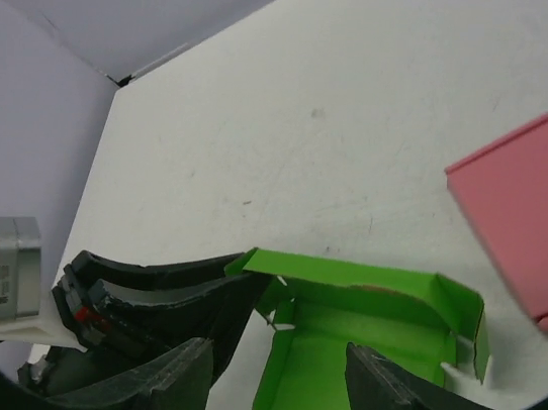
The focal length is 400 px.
> In this picture, how far from the camera is pixel (279, 308)?
Options: 8 inches | 13 inches | 35 inches | 21 inches
13 inches
> In this image, which is closer: pixel (484, 148) or pixel (75, 336)?
Options: pixel (75, 336) | pixel (484, 148)
pixel (75, 336)
> Of pixel (360, 27) and pixel (138, 48), which sits deeper in the scene?
Options: pixel (138, 48) | pixel (360, 27)
pixel (138, 48)
> Depth estimate for pixel (96, 311), please.
Options: 27 inches | 8 inches | 15 inches | 48 inches
8 inches
> More than 14 inches between the camera and pixel (286, 73)?
Options: Yes | No
Yes
